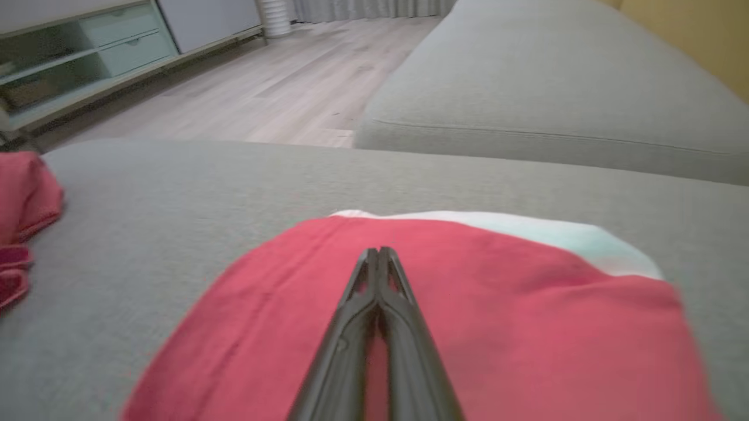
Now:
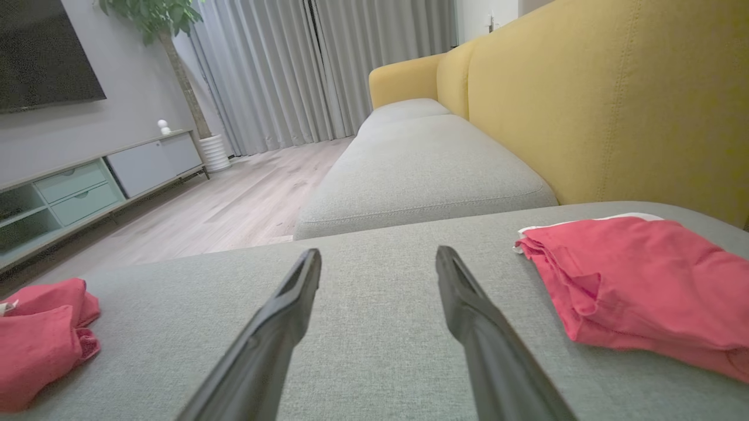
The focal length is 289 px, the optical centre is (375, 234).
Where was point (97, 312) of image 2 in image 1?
[54, 213]
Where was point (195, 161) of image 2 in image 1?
[254, 20]
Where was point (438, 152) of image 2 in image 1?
[599, 47]
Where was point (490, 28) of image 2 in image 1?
out of view
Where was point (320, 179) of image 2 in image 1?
[391, 65]
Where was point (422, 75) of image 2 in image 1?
out of view
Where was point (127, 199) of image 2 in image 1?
[180, 54]
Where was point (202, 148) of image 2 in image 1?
[262, 5]
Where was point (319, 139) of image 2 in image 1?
[397, 14]
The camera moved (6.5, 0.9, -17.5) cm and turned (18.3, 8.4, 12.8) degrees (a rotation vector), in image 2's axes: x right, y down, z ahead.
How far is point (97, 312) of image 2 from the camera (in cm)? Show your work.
Match in image 1: (54, 213)
Lens distortion: too large to triangulate
Estimated depth ≈ 34.8 cm
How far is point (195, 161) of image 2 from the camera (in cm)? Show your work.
Match in image 1: (254, 20)
Lens distortion: small
Without the rotation = (254, 20) rotated by (-18.3, -8.4, -12.8) degrees = (191, 160)
Parallax in x = 191 - 195 = -4 px, too small to triangulate
Estimated depth ≈ 260.5 cm
